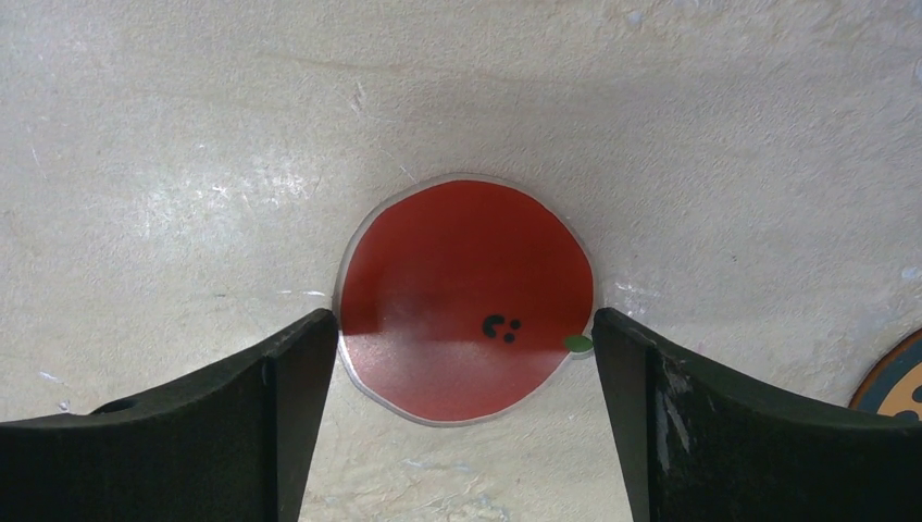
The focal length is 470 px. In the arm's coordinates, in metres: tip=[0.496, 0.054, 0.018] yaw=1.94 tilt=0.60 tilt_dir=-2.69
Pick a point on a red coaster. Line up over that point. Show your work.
Red coaster: pixel (465, 296)
Going straight down, the gripper lands at: (464, 317)
Offset right in the picture ≈ 0.001 m
Offset up in the picture ≈ 0.007 m
Picture right, in the arm's axes = (cos(yaw), sin(yaw)) = (cos(1.94), sin(1.94)) = (-0.361, 0.933)
Picture up, in the arm's axes = (-sin(yaw), cos(yaw)) = (-0.933, -0.361)
Move = offset right × picture right + offset up × picture up = 0.001 × (-0.361, 0.933) + 0.007 × (-0.933, -0.361) = (-0.007, -0.002) m
Goal = tip + move = (0.496, 0.054) + (-0.007, -0.002) = (0.489, 0.052) m
Distance to move = √((-0.007)² + (-0.002)²) = 0.007 m
Lined up before the move (within 0.02 m)? 0.007 < 0.02, so yes
